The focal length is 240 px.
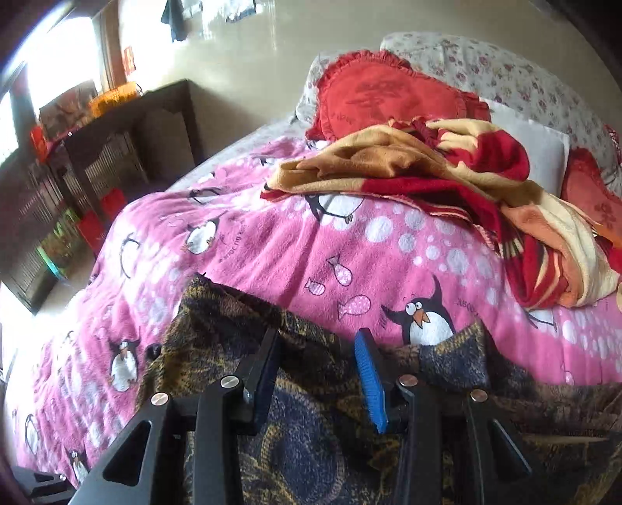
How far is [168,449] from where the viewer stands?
0.047 meters

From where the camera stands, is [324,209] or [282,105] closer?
[324,209]

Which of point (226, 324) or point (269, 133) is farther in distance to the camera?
point (269, 133)

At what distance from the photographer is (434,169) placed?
15.3cm

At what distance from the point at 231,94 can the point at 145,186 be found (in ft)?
4.132

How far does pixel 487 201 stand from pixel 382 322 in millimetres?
126

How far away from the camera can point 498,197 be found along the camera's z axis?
0.148 meters

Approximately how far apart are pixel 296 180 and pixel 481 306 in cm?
16.7

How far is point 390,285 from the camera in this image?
141 mm

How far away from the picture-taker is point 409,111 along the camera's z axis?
1.253ft

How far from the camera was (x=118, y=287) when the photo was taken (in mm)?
197

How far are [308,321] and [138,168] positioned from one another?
226.4 cm

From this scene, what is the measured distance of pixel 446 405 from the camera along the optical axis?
6.3 cm

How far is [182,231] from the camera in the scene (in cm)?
19.7

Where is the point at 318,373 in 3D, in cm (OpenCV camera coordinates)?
(0.3, 4.8, 11.0)

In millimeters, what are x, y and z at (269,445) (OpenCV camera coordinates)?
(-20, 80, 91)

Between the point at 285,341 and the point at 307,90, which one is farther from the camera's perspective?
the point at 307,90

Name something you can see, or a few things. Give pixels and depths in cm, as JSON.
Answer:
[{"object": "garment", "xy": [311, 438], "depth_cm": 8.8}]
